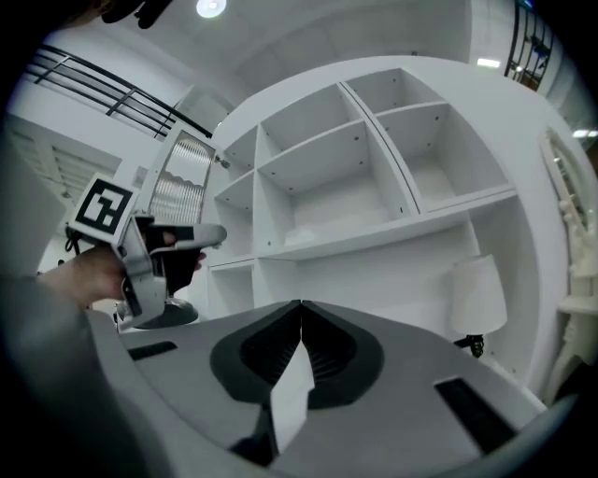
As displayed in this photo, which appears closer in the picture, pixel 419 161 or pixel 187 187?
pixel 419 161

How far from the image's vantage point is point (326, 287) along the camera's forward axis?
1.733 feet

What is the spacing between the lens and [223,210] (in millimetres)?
642

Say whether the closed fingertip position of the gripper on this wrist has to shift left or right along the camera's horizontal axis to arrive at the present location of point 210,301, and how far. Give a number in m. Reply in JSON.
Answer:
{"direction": "left", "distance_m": 0.348}

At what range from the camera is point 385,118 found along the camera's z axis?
301 millimetres

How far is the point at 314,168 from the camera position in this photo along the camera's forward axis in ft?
1.69

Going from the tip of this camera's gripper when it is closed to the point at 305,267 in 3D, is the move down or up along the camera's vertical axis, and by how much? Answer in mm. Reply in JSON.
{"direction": "down", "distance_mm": 81}

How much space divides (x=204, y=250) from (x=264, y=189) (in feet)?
1.14

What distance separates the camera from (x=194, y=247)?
0.15 meters

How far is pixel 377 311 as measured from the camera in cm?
42.7

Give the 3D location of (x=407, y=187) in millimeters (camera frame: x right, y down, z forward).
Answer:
(222, -101, 244)

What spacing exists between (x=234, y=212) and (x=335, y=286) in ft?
2.00

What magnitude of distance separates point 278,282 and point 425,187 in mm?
636

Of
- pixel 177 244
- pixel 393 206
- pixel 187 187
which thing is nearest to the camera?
pixel 177 244

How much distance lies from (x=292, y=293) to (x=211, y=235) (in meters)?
0.42

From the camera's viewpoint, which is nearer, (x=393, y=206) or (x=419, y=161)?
(x=393, y=206)

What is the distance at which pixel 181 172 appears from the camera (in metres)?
0.47

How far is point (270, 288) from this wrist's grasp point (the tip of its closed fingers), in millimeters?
330

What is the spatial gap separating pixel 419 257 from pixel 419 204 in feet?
0.90

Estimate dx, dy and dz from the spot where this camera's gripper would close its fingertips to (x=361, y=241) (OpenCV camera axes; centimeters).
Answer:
(15.4, -3.9, 22.2)

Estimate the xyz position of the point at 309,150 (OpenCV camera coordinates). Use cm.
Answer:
(2.9, -28.2, 42.7)

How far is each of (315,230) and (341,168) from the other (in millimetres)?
276

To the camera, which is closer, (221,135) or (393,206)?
(393,206)

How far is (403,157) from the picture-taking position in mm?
452

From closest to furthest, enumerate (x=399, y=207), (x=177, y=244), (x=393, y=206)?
(x=177, y=244)
(x=399, y=207)
(x=393, y=206)

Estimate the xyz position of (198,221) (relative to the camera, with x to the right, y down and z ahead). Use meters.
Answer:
(-0.427, -0.059, 0.513)

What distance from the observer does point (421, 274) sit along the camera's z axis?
38.2cm
